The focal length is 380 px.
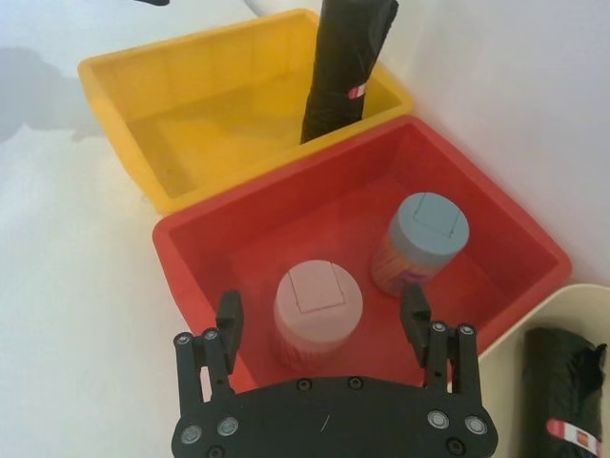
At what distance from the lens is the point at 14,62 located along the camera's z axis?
392mm

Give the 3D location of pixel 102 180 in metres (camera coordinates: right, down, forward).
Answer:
(-0.181, -0.042, 0.330)

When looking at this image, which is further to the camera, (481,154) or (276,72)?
(276,72)

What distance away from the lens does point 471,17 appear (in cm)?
27.8

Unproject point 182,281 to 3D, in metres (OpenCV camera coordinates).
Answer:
(-0.073, 0.032, 0.220)

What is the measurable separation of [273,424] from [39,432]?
0.22 metres

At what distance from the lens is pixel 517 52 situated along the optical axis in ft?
0.86

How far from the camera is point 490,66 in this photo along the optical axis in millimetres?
281

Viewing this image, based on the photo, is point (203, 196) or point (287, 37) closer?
point (203, 196)

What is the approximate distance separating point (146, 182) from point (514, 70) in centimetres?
27.3

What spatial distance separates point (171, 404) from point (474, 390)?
20.2 centimetres

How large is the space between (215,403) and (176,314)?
0.590ft

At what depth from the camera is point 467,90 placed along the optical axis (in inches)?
12.01

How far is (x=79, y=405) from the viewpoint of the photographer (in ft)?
0.80

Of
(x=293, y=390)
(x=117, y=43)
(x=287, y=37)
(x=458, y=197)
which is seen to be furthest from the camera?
(x=117, y=43)

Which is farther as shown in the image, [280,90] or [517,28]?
[280,90]

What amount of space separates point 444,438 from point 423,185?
0.27m

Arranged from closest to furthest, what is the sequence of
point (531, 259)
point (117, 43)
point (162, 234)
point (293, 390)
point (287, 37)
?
point (293, 390) → point (162, 234) → point (531, 259) → point (287, 37) → point (117, 43)

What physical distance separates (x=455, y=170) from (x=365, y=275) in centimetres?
11.3

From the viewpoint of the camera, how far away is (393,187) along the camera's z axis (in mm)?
362

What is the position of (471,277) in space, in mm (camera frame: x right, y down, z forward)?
(141, 42, 319)

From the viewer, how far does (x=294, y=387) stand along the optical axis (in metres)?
0.12

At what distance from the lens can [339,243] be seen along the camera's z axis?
32.6cm
